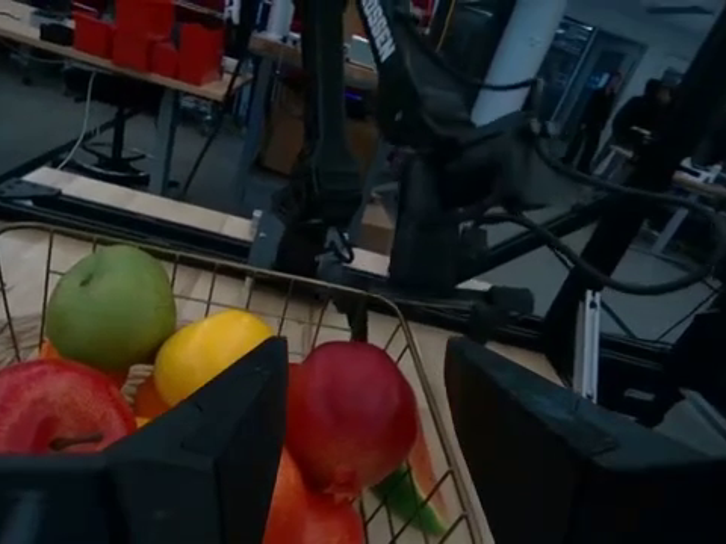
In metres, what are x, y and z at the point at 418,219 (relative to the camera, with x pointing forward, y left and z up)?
(0.417, -0.045, 0.044)

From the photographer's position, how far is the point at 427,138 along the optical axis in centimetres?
41.7

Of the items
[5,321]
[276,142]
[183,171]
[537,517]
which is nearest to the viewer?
[537,517]

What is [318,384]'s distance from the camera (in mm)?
260

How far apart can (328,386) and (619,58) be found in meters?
5.867

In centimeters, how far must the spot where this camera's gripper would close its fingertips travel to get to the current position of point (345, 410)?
15.3

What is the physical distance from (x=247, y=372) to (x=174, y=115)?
8.171 ft

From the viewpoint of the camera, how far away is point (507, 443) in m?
0.079

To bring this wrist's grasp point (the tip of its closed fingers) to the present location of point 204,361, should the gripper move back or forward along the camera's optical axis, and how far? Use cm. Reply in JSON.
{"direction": "forward", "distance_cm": 15.6}

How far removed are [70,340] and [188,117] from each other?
367.1 centimetres

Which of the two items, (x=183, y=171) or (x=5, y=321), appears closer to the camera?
(x=5, y=321)

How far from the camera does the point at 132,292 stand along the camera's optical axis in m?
0.279

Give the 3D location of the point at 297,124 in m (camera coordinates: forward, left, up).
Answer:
(2.406, 0.328, 0.727)

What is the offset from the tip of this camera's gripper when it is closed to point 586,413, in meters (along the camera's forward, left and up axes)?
(-0.038, -0.030, 0.000)

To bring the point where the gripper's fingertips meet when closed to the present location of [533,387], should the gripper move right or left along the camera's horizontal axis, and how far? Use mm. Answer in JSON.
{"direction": "right", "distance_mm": 25}

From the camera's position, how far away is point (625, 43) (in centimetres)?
493.9

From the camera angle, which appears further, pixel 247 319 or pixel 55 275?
pixel 55 275

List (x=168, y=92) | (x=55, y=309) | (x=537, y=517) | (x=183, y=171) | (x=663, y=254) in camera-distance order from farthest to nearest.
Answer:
(x=663, y=254) > (x=183, y=171) > (x=168, y=92) > (x=55, y=309) > (x=537, y=517)

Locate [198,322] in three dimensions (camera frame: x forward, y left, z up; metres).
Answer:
(0.285, 0.098, -0.030)

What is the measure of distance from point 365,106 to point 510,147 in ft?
6.910

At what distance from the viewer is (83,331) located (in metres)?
0.265

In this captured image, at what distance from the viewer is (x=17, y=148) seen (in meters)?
2.622

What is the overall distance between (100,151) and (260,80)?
43.49 inches

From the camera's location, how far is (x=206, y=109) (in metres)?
3.599

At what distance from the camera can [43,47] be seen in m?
1.791

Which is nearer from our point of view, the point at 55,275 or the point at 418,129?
the point at 418,129

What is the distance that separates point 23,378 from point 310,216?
40.7cm
